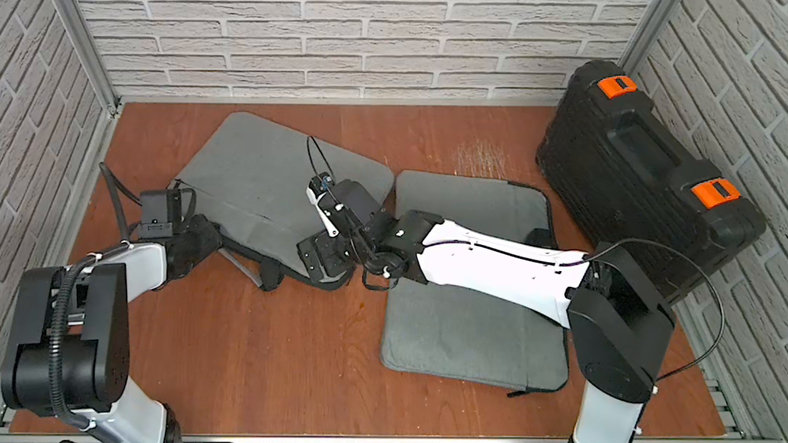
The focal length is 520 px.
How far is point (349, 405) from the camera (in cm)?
81.9
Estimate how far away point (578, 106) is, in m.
0.924
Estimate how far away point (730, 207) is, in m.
0.724
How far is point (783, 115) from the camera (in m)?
0.780
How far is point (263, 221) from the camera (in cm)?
97.8
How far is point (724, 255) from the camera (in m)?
0.731
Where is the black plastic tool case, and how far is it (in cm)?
(611, 162), 87.7 cm
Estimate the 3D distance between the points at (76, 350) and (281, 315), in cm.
47.2
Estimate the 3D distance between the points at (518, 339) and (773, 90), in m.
0.547
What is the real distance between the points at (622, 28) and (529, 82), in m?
0.220
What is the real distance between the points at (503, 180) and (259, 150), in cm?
51.3
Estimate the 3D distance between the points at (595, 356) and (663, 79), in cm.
81.4
